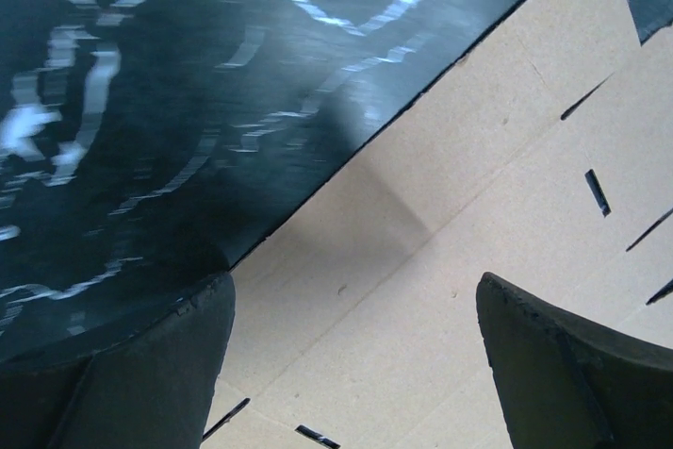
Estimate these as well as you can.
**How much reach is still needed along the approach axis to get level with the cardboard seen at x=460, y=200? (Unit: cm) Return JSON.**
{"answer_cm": 3.4}

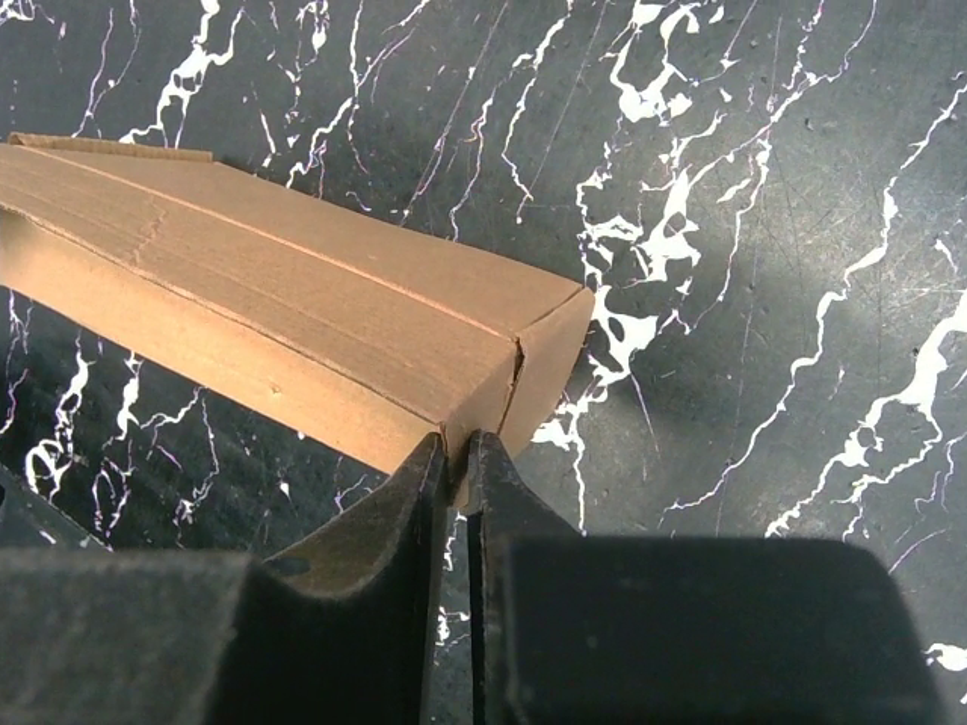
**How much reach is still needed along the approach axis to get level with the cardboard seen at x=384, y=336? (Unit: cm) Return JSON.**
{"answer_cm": 2.5}

